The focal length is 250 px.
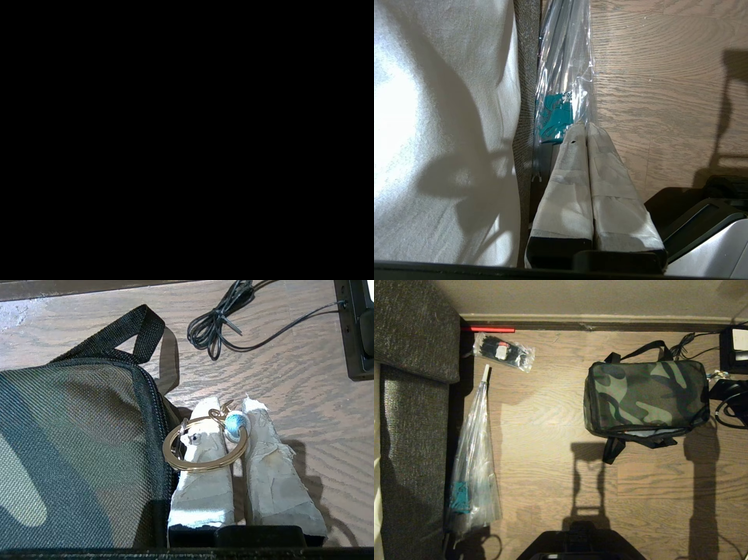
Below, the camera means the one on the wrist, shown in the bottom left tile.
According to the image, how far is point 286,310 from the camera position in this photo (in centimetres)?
32.5

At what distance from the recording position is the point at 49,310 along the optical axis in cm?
36.6

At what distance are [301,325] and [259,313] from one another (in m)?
0.058

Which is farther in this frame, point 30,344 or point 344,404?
point 30,344

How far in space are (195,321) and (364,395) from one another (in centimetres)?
23.8

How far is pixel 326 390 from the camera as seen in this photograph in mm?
299

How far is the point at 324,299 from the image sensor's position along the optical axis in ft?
1.048

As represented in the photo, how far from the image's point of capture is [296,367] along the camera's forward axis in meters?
0.310

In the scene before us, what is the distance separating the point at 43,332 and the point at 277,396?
1.087 feet

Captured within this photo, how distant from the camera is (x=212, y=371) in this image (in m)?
0.324

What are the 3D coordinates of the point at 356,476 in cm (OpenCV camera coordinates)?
(20.3, 6.8, 27.9)

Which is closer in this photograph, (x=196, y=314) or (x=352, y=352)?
(x=352, y=352)

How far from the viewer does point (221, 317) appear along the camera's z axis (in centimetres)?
32.5

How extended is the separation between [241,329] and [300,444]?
0.168m

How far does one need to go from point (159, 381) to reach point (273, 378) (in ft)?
0.485

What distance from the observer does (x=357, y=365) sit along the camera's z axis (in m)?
0.270

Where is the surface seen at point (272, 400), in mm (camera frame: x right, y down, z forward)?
(109, -24, 307)

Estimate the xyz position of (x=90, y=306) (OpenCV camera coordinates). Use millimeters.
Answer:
(-134, -159, 361)

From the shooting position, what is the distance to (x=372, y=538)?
26.6 centimetres

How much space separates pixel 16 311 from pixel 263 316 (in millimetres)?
346

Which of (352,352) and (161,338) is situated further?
(161,338)
